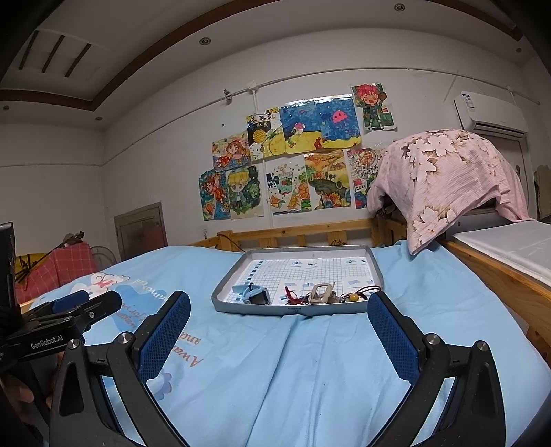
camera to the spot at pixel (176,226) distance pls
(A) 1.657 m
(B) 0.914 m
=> (A) 1.657 m
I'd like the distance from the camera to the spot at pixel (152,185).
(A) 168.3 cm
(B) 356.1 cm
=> (A) 168.3 cm
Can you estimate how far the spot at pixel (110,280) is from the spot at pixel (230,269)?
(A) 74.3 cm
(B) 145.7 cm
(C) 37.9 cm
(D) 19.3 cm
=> (C) 37.9 cm
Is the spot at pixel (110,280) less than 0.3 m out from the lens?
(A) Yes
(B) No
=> (B) No
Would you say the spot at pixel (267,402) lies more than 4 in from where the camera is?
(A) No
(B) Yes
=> (B) Yes
